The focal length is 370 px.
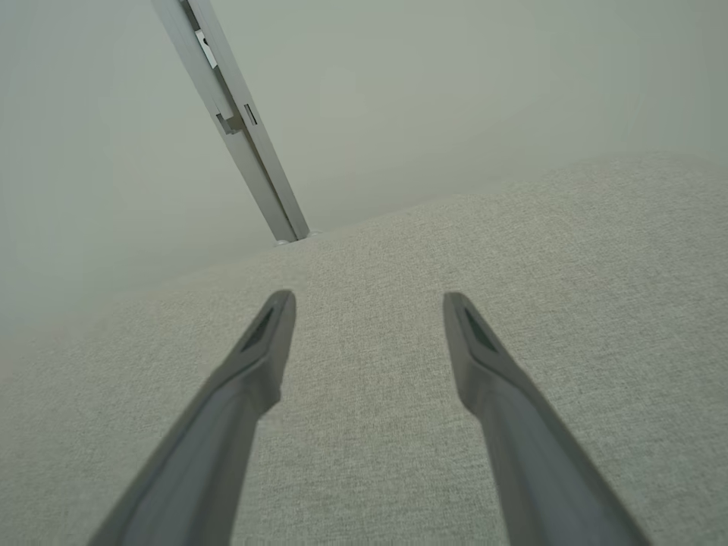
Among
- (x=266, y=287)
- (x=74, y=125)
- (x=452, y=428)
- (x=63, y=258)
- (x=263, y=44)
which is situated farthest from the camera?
(x=63, y=258)

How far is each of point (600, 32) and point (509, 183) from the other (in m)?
0.39

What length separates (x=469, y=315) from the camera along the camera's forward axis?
9.6 cm

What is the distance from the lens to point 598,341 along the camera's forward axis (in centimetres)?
21.7

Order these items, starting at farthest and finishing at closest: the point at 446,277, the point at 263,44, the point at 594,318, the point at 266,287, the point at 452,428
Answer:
1. the point at 263,44
2. the point at 266,287
3. the point at 446,277
4. the point at 594,318
5. the point at 452,428

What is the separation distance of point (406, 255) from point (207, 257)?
0.57 m

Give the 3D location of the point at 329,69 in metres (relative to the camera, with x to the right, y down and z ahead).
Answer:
(-0.055, -0.330, 0.603)

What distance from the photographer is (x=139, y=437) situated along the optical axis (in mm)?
257

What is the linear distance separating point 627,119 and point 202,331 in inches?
29.95

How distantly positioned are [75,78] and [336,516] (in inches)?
30.08

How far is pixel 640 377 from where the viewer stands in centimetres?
19.4

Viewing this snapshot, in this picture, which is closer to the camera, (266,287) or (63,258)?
(266,287)

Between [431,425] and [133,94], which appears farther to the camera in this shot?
[133,94]

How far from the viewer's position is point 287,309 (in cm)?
10.1

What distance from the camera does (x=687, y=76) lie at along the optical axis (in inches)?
24.44

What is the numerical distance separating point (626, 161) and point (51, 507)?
569 mm

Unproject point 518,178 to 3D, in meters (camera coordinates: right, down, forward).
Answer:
(0.174, -0.106, 0.425)

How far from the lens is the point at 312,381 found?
251 mm

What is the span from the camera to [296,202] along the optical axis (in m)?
0.73

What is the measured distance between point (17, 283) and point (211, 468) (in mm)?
1061

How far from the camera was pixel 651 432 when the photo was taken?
17.2 centimetres

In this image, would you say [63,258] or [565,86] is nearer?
[565,86]

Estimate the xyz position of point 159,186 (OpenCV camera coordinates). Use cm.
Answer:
(-38.8, -16.5, 70.0)
